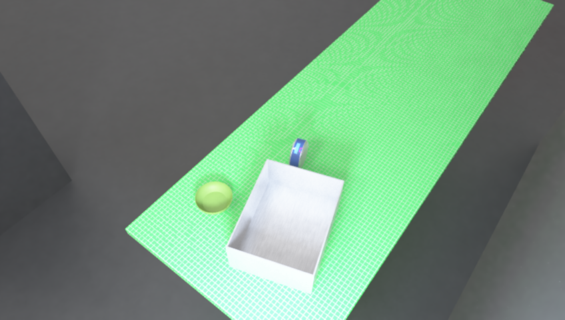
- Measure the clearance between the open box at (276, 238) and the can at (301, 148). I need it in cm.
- about 5.2 centimetres
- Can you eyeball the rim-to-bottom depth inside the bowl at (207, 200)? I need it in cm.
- about 2.4 centimetres
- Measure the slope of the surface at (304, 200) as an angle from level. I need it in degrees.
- about 0°
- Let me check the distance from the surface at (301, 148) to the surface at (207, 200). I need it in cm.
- about 29.6 centimetres
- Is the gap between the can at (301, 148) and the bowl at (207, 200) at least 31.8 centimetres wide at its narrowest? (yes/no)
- no
